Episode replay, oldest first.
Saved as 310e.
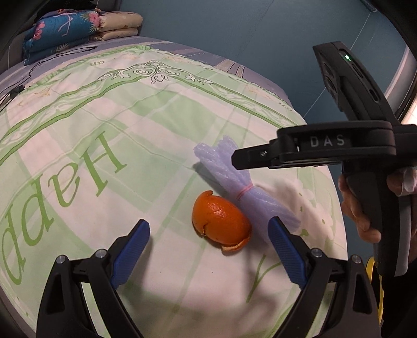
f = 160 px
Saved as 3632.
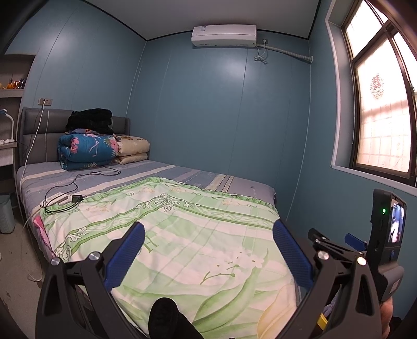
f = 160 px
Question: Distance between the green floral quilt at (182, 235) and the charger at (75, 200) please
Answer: about 23.2 inches

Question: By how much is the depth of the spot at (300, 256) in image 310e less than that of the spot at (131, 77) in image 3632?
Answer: 80.9 inches

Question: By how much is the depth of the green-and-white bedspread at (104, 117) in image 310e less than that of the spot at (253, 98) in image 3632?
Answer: 59.7 inches

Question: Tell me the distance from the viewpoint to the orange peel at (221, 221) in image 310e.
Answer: about 5.4 inches

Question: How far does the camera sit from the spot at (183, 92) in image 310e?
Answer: about 13.2 inches

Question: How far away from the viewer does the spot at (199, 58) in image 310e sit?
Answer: about 33.5 inches

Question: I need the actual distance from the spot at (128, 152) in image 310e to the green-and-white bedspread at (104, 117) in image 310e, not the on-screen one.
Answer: about 3.8 inches

